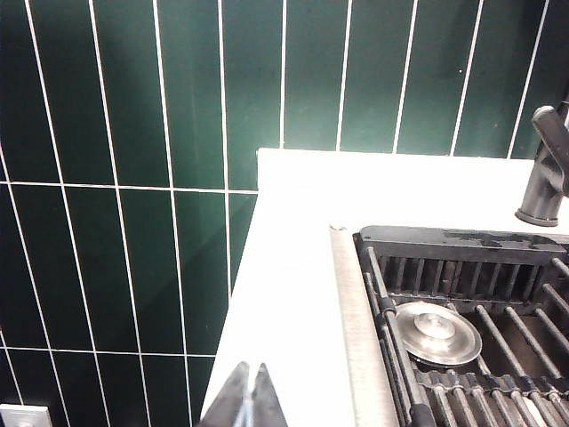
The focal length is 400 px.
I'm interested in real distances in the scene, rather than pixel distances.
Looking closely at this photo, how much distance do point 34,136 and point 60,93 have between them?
7.3 centimetres

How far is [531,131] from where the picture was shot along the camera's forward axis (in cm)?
53.7

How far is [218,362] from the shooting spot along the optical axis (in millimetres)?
266

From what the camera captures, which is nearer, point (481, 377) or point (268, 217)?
point (481, 377)

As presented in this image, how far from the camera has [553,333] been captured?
1.356 feet

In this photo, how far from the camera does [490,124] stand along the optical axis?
536 millimetres

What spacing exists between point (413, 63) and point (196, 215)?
1.178 ft

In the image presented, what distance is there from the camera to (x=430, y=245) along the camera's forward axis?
1.384 ft

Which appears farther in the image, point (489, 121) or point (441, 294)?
point (489, 121)

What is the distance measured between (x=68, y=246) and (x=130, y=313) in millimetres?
142

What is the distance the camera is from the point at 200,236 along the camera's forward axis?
60.2 centimetres

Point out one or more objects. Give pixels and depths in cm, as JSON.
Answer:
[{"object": "round steel drain cover", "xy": [437, 333], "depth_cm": 37.6}]

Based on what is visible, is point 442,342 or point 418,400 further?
point 442,342

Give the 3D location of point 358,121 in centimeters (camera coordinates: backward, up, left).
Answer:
(-54.2, 12.5, -8.9)

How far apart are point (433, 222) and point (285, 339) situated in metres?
0.281

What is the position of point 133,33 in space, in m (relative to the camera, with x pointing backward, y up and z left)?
(-0.504, 0.225, 0.197)

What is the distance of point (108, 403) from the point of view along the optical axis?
73.5 cm

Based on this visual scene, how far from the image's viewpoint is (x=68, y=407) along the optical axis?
29.26 inches
